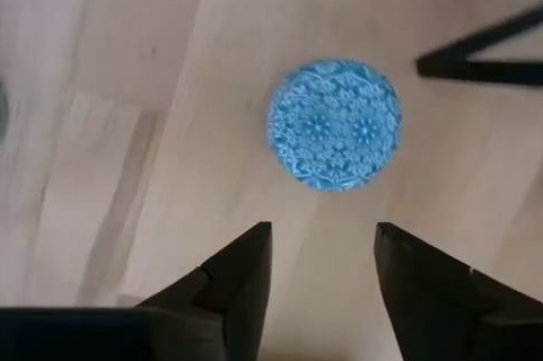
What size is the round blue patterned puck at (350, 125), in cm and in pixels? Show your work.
Real span ~ 6.3 cm
Edges: (268, 125), (401, 125)
Span in the image = 401 - 268 = 133 px
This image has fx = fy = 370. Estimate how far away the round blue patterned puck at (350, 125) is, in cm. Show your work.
Depth = focal length * real span / span in the image = 370 * 6.3 / 133 = 17.5 cm
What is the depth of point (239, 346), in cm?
6.8
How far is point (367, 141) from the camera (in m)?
0.17
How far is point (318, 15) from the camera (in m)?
0.19
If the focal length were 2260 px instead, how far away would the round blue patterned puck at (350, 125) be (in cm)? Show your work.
Depth = focal length * real span / span in the image = 2260 * 6.3 / 133 = 107.1 cm
